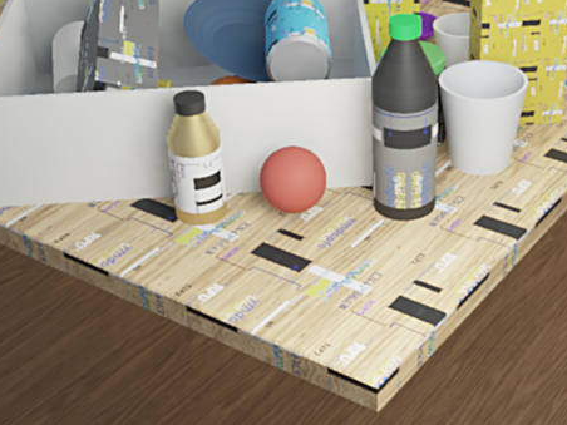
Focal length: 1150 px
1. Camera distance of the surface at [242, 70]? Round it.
122 cm
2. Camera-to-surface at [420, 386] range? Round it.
202 cm
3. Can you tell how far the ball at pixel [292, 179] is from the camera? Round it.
110 cm
